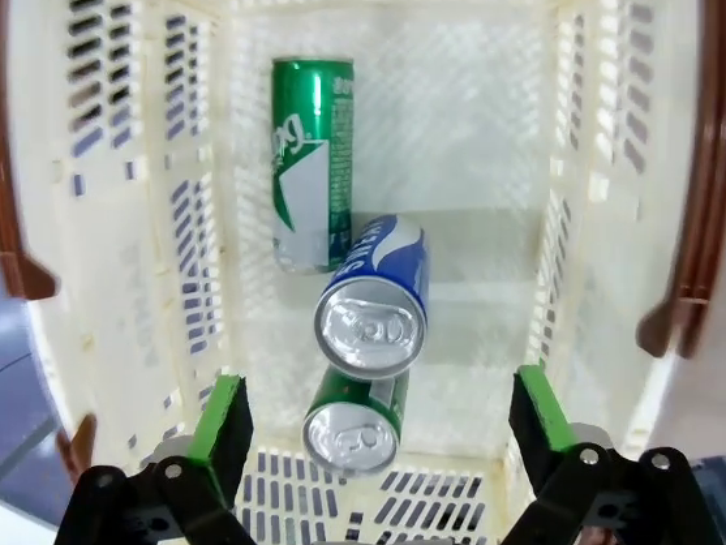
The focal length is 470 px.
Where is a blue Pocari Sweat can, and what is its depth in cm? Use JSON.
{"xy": [370, 318], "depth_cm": 21.0}
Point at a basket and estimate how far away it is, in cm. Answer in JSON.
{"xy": [527, 60], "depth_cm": 28.3}
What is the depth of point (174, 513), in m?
0.080
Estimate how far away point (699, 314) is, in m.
0.116
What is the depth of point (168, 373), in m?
0.271
